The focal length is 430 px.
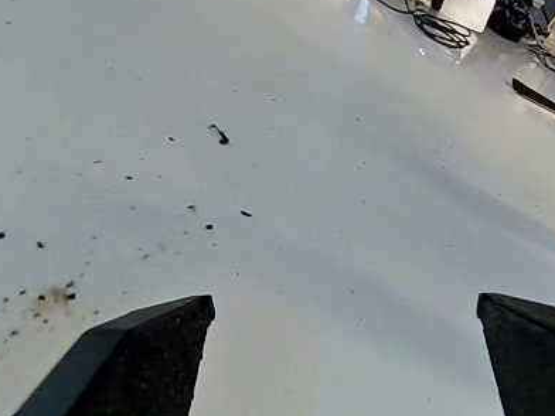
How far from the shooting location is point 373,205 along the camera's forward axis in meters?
0.22

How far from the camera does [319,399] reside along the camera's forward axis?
0.397 feet

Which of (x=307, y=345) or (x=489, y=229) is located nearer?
(x=307, y=345)

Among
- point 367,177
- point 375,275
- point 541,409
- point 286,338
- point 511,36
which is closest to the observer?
point 541,409

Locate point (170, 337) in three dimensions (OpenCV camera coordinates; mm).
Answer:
(-20, 24, 80)

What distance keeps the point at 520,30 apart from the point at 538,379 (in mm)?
1200

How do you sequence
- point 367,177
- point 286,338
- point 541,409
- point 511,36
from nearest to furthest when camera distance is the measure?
point 541,409 → point 286,338 → point 367,177 → point 511,36

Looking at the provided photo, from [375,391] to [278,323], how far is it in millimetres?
39

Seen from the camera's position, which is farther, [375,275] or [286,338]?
[375,275]

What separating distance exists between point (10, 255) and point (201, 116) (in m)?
0.12

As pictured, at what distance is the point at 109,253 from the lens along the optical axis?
14.1cm

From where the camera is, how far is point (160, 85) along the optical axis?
23.2 cm

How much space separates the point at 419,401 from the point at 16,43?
0.722 ft

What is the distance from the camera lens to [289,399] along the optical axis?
11.8 centimetres

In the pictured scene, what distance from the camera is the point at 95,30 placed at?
0.821ft

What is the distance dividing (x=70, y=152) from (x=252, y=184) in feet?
0.22

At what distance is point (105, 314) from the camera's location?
124mm

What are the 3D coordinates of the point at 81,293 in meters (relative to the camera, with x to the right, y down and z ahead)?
(-0.055, 0.025, 0.127)

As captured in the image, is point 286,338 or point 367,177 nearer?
point 286,338

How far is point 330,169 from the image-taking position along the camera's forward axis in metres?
0.23

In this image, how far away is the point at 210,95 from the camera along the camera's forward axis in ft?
0.80

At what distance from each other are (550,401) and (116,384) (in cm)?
6.7

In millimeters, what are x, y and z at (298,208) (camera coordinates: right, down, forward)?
(9, 1, 193)
